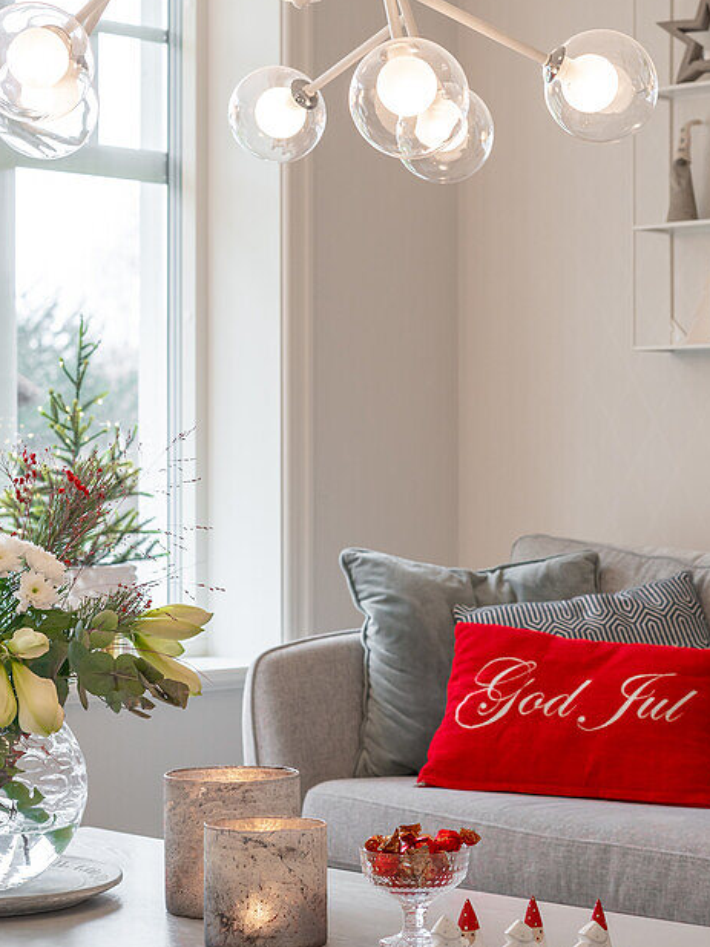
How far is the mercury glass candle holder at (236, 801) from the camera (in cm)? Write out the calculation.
Opposite edges: (203, 766), (202, 917)
Physical size ≈ 18.9 cm
Size in pixels = √((203 − 202)² + (917 − 766)²) = 151 px
Focal length ≈ 1960 px
Distance from the camera = focal length × physical size ÷ size in pixels = 1960 × 18.9 ÷ 151 = 245.3 cm
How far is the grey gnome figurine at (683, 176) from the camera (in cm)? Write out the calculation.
Opposite edges: (685, 123), (682, 222)
Physical size ≈ 22.7 cm
Size in pixels = √((685 − 682)² + (222 − 123)²) = 99 px
Distance from the camera = focal length × physical size ÷ size in pixels = 1960 × 22.7 ÷ 99 = 449.4 cm
